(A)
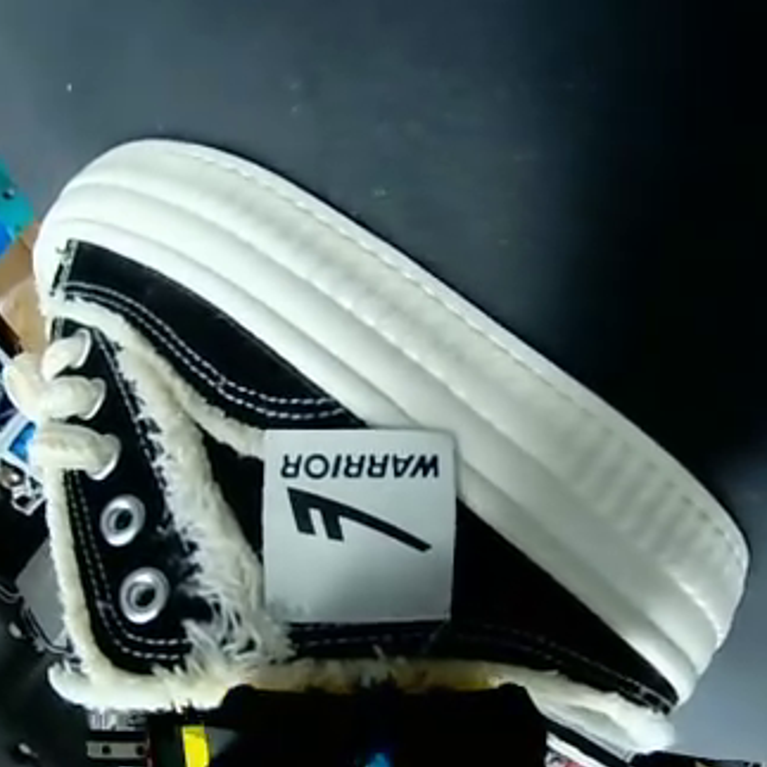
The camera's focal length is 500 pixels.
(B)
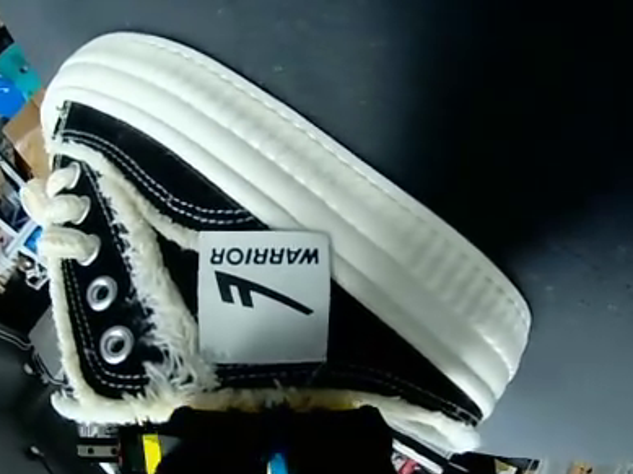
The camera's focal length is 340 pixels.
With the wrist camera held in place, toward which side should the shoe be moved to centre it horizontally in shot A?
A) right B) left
A
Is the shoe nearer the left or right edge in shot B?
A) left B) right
A
